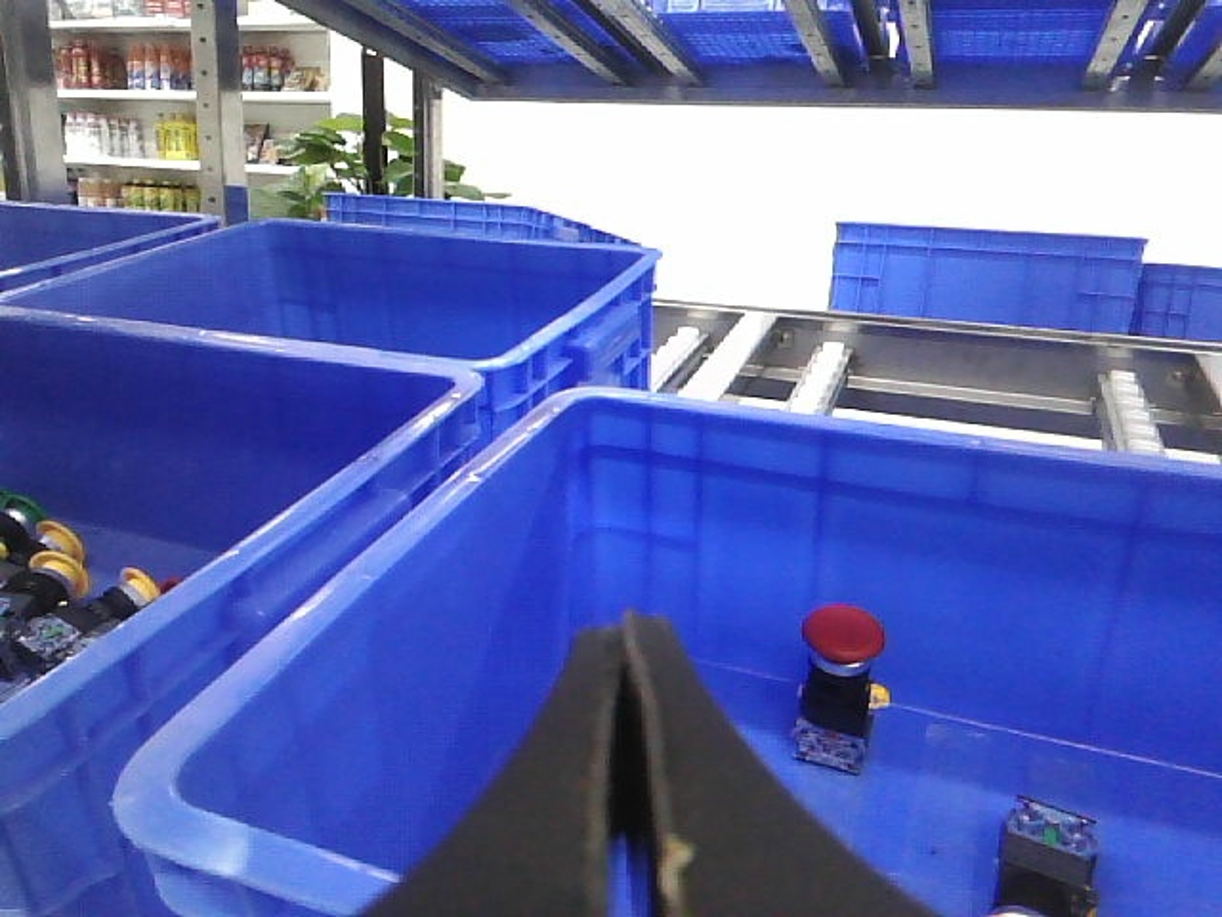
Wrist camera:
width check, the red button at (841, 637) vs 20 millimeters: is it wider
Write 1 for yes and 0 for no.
1
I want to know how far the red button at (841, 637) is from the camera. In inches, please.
16.5
